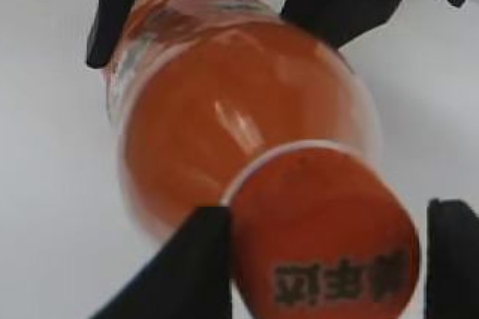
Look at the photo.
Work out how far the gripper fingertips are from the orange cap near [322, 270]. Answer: I'd put it at 0.012 meters.
